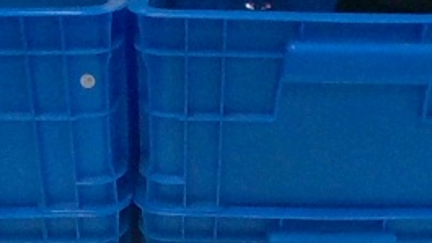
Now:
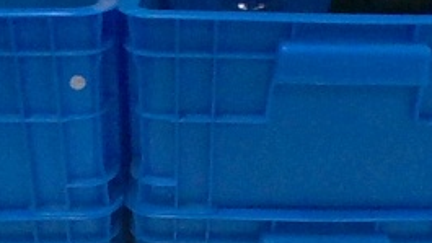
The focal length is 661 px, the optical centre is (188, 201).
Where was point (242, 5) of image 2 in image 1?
[249, 5]
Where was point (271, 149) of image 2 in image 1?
[279, 147]
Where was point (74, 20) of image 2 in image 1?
[84, 19]
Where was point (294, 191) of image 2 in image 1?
[301, 189]
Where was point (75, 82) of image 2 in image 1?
[85, 80]
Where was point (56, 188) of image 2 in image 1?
[65, 186]
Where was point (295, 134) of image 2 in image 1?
[303, 133]
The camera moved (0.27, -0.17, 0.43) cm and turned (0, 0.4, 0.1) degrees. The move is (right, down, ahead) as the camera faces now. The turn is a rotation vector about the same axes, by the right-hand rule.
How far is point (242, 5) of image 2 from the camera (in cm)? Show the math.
Same point in image 1: (249, 5)
Lens distortion: small
Corrected for the turn = (249, 5) rotated by (0, -0.4, -0.1) degrees = (244, 5)
Shift in x = 244 − 242 = 2 px, too small to triangulate
Estimated depth ≈ 76.9 cm
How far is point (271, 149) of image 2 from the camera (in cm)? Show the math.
Same point in image 1: (279, 147)
Lens distortion: small
Corrected for the turn = (279, 147) rotated by (0, -0.4, -0.1) degrees = (274, 147)
Shift in x = 274 − 271 = 3 px, too small to triangulate
Estimated depth ≈ 48.9 cm
